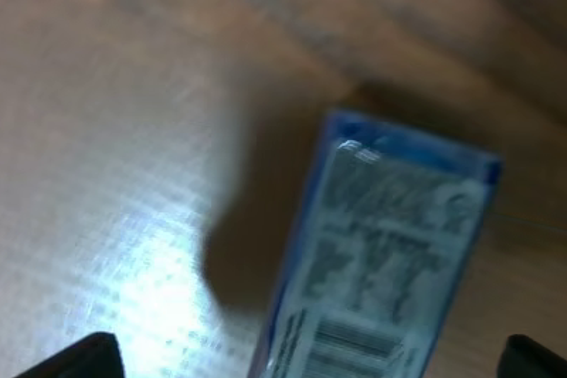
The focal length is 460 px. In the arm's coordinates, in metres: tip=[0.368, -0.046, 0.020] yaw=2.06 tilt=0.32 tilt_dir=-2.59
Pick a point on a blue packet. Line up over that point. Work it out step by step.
Blue packet: pixel (380, 288)
Going straight down, the gripper lands at: (301, 340)
Error right in the image ≈ 0.017 m
Error up in the image ≈ 0.013 m
Image right, in the arm's axes = (cos(yaw), sin(yaw)) = (cos(2.06), sin(2.06)) = (-0.470, 0.883)
Image up, in the arm's axes = (-sin(yaw), cos(yaw)) = (-0.883, -0.470)
Move = error right * image right + error up * image up = 0.017 * (-0.470, 0.883) + 0.013 * (-0.883, -0.470) = (-0.019, 0.009) m
Goal = tip + move = (0.368, -0.046) + (-0.019, 0.009) = (0.349, -0.037) m
Distance to move = sqrt((-0.019)^2 + 0.009^2) = 0.021 m
Lined up before the move (within 0.02 m)? 0.021 >= 0.02, so no
